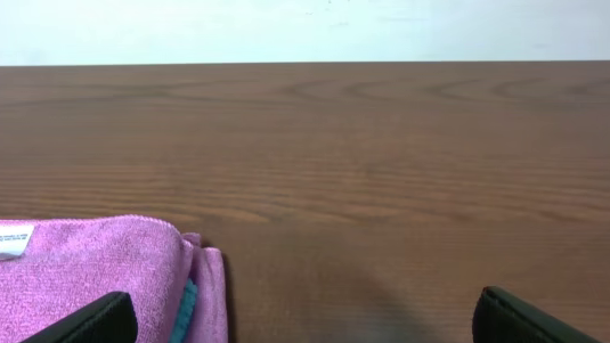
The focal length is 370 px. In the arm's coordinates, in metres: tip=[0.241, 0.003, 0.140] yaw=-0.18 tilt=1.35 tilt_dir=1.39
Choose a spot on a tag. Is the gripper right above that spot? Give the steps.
Tag: at (2, 242)
Going straight down, the gripper lands: below the image
Offset right in the image ≈ -0.159 m
Offset up in the image ≈ 0.079 m
Image right, in the arm's axes = (cos(yaw), sin(yaw)) = (cos(-0.18), sin(-0.18)) = (0.984, -0.179)
Image up, in the arm's axes = (-sin(yaw), cos(yaw)) = (0.179, 0.984)
Move = offset right × image right + offset up × image up = -0.159 × (0.984, -0.179) + 0.079 × (0.179, 0.984) = (-0.142, 0.106) m
Target = tip + move = (0.241, 0.003) + (-0.142, 0.106) = (0.099, 0.109) m
Distance to move = √((-0.142)² + 0.106²) = 0.177 m
Lined up (within 0.02 m)? 0.177 ≥ 0.02, so no
